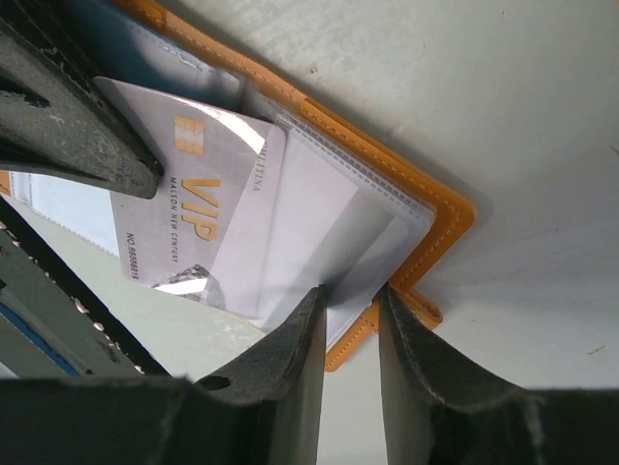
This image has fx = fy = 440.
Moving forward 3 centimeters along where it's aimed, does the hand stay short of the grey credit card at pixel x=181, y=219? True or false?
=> false
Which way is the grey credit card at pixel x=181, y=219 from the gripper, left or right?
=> left
